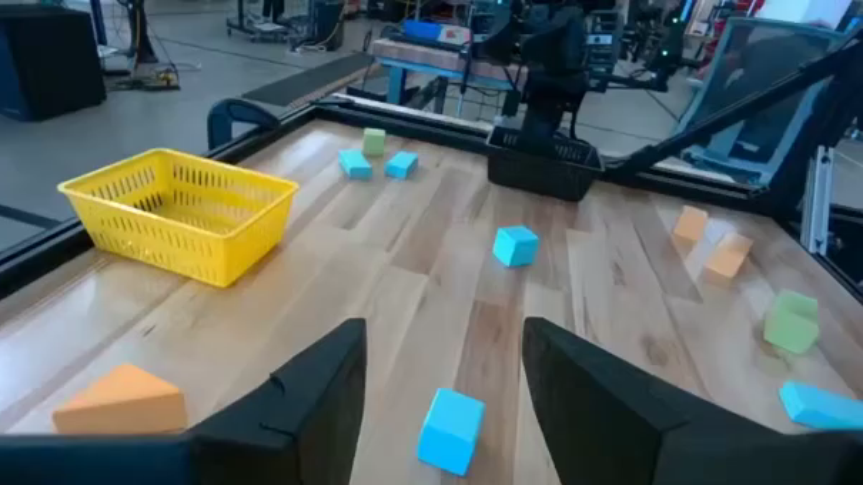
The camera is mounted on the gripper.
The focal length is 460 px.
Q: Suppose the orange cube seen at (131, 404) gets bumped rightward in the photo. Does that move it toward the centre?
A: yes
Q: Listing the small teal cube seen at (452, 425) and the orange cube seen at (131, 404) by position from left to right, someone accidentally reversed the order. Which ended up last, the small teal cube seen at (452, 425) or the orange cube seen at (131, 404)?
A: the orange cube
